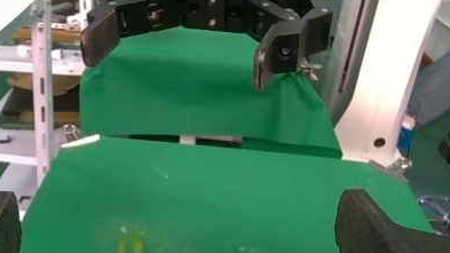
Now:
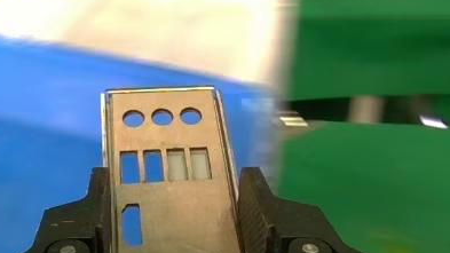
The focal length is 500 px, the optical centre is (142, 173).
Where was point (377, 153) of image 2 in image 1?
[142, 163]
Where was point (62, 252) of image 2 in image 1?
on the gripper
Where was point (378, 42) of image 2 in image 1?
[187, 86]
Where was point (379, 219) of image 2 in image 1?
[125, 213]
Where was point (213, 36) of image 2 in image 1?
out of view
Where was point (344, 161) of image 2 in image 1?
[111, 168]
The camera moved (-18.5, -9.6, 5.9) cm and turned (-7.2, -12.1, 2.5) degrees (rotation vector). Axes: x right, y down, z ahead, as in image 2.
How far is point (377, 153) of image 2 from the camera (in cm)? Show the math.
Same point in image 1: (142, 163)
Lens distortion: small
Corrected for the turn = (142, 163) rotated by (7.2, 12.1, -2.5) degrees = (248, 96)
Parallax in x = 248 - 377 = -129 px
Pixels from centre = 248 - 142 = 106 px
Depth = (focal length * move right - pixels from centre * move ahead) / parallax = (500 * (-18.5) - 106 * 5.9) / (-129) = (-9250 - 625.4) / (-129) = -9875.4 / (-129) = 76.6 cm
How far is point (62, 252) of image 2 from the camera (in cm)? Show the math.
Same point in image 1: it moves with the camera, so can't triangulate
Depth by eye ≈ 11.6 cm
